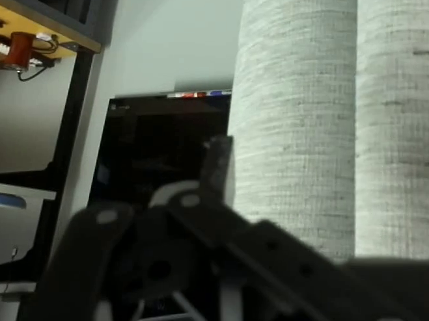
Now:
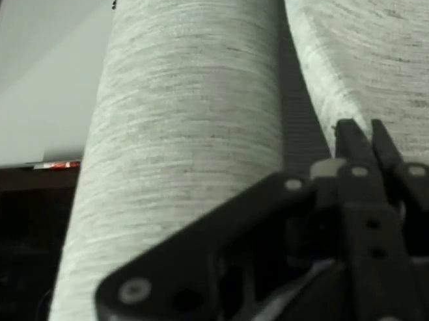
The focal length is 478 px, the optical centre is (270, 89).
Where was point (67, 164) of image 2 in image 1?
[195, 94]
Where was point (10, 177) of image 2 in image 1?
[147, 104]
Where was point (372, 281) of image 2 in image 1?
on the gripper
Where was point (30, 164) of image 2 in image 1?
[164, 93]
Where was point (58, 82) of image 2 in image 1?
[183, 20]
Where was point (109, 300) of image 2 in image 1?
on the gripper
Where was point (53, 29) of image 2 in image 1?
out of view
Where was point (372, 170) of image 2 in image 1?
on the gripper
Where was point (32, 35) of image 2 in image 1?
out of view
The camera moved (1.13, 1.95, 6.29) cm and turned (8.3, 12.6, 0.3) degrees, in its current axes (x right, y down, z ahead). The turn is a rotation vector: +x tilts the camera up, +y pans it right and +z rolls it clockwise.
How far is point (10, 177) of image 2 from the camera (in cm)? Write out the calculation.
In image 1: (147, 104)
Lens distortion: small
Corrected for the turn = (147, 104) rotated by (-8.3, -12.6, -0.3) degrees = (23, 180)
Disparity in x = 23 − 10 = 13 px
Pixels from centre = 23 − 270 = -247 px
Depth = (focal length × move right − pixels from centre × move ahead) / disparity = (478 × 1.13 − (-247) × 6.29) / 13 = (540.14 − (-1553.63)) / 13 = 2093.77 / 13 = 161.1 cm
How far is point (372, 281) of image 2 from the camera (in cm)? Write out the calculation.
In image 1: it moves with the camera, so can't triangulate
Depth ≈ 8.0 cm
